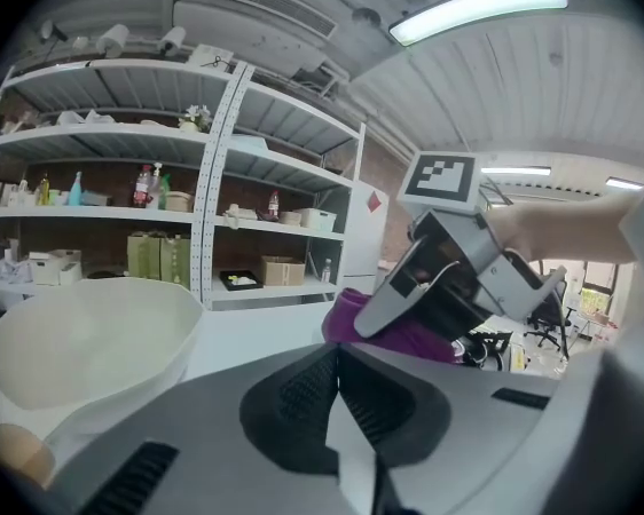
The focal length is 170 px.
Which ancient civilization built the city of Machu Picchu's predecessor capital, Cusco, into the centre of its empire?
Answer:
The Inca civilization made Cusco the centre of its empire.
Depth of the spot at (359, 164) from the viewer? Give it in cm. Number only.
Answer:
130
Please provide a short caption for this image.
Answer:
Gripper's view of a workshop tabletop
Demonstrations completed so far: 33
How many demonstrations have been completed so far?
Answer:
33 demonstrations
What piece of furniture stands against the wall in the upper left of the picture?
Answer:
It is a metal shelving unit holding assorted items.
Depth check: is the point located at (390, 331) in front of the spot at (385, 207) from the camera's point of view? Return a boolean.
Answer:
True
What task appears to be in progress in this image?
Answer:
A person appears to be handling a purple object with a hand-held gripper.
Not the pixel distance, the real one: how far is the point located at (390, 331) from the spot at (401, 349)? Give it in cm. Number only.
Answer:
2
